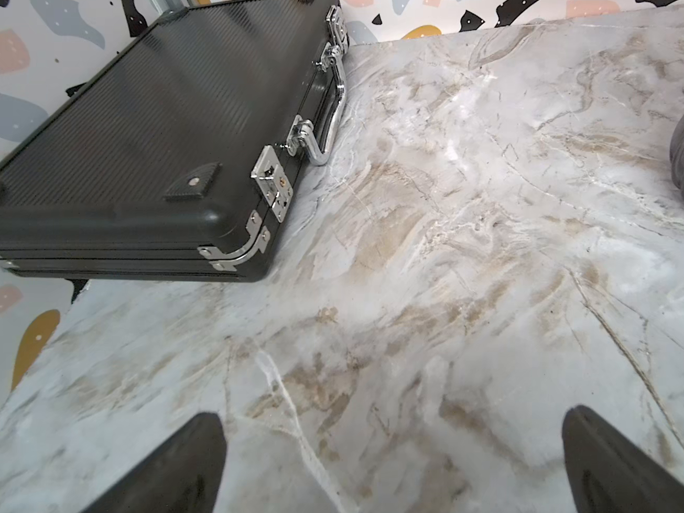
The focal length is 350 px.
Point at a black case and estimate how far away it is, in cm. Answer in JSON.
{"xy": [148, 186], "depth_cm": 20.6}
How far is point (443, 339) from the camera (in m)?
0.188
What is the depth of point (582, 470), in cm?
8.5
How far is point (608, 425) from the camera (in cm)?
8.4
